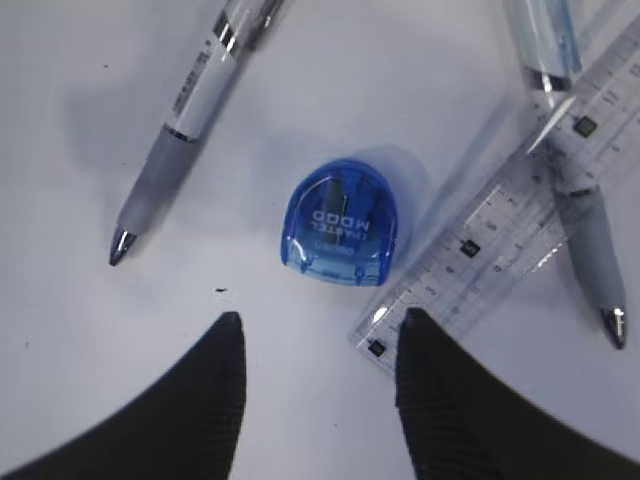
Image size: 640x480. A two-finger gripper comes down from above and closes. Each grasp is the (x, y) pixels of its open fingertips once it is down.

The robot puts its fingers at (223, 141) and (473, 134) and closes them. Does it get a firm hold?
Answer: No

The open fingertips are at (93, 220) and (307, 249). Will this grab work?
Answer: No

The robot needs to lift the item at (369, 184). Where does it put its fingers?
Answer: [[261, 207], [431, 232]]

